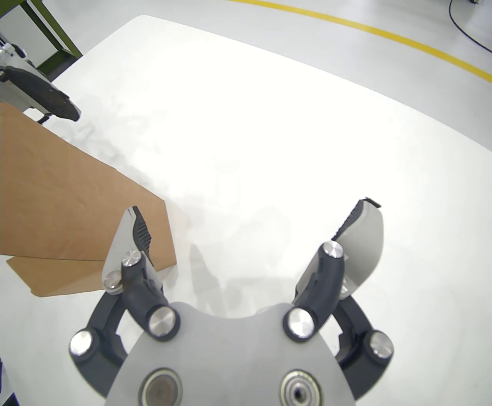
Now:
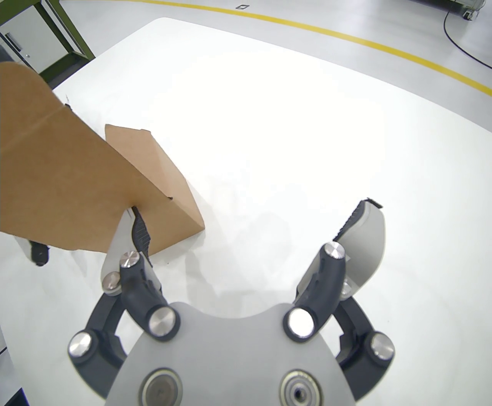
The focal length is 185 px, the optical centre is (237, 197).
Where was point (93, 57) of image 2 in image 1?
[81, 55]
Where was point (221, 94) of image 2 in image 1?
[196, 102]
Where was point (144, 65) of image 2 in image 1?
[122, 70]
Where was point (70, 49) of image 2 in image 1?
[59, 47]
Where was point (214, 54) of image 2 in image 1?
[191, 56]
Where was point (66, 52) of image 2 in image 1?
[55, 50]
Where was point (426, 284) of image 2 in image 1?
[386, 306]
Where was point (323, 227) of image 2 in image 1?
[287, 246]
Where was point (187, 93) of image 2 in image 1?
[163, 101]
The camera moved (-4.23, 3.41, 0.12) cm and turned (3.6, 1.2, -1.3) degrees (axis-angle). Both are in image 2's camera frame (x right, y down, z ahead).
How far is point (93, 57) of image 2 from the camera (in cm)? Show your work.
In image 1: (81, 55)
Lens distortion: too large to triangulate
Depth by eye ≈ 76.8 cm
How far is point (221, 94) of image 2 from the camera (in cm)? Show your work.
In image 1: (196, 102)
Lens distortion: small
With the camera's turn undone = (196, 102) rotated by (-3.6, -1.2, 1.3) degrees = (195, 115)
Parallax in x = 195 - 221 = -26 px
Pixels from centre = 195 - 237 = -42 px
Depth = (focal length * move right - pixels from centre * move ahead) / parallax = (185 * (-4.23) - (-42) * 0.12) / (-26) = (-782.55 - (-5.04)) / (-26) = -777.51 / (-26) = 29.9 cm
